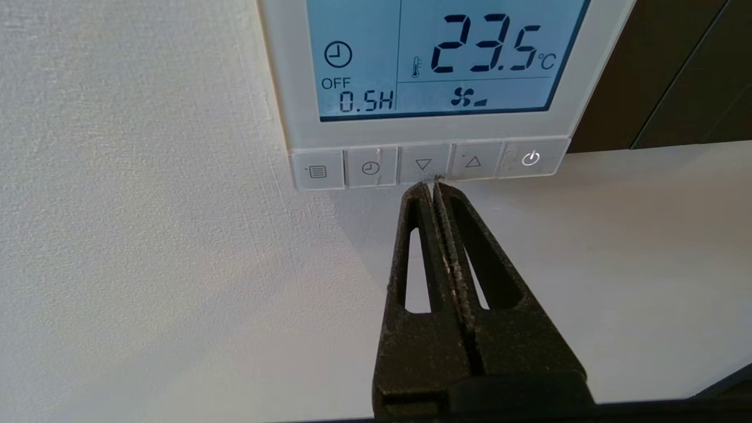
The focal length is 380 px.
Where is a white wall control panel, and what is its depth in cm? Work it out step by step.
Location: (431, 131)
Opposite edges: (276, 94), (591, 94)
Span in pixels = 591 - 276 = 315 px
Actual span ~ 8.2 cm
Distance from the camera = focal length * actual span / span in pixels = 380 * 8.2 / 315 = 9.9 cm
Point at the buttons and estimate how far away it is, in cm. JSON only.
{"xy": [370, 168], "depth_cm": 11.0}
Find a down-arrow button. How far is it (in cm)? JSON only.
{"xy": [422, 164], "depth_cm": 11.1}
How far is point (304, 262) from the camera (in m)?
0.167
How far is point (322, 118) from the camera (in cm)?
9.6
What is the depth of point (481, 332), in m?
0.077
